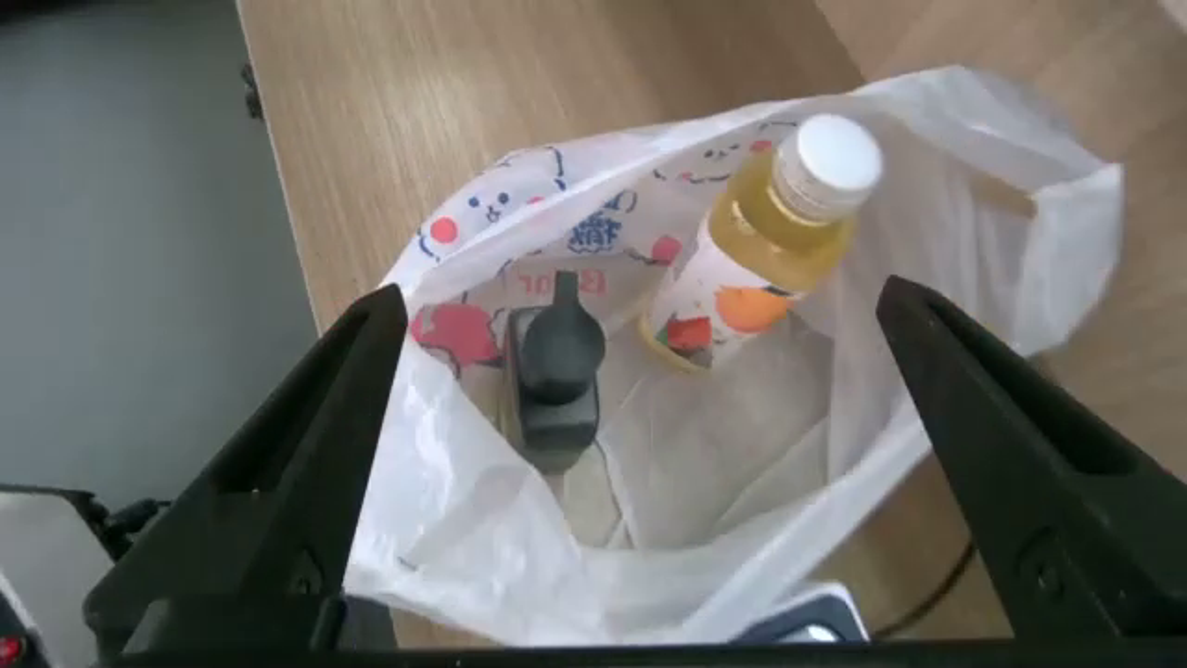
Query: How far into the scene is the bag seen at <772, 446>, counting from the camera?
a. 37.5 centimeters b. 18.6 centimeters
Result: a
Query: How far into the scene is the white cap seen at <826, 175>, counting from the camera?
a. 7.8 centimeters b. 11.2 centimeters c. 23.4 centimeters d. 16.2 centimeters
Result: c
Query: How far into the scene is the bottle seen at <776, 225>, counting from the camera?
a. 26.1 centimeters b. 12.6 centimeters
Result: a
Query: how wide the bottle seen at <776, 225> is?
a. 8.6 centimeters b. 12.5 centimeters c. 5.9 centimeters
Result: c
